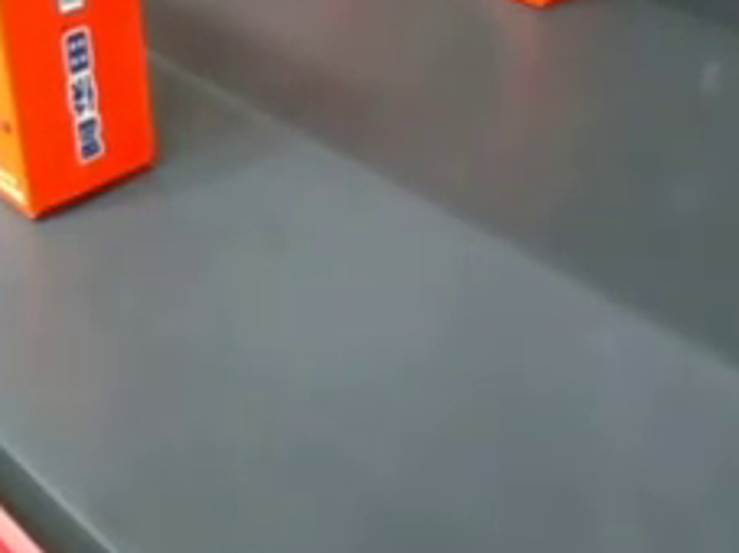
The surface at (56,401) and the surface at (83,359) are 0.5 inches apart.
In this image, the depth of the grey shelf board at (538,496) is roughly 8.0 inches.
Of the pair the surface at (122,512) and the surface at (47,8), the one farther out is the surface at (47,8).
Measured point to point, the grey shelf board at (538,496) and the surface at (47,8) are 5.9 inches apart.
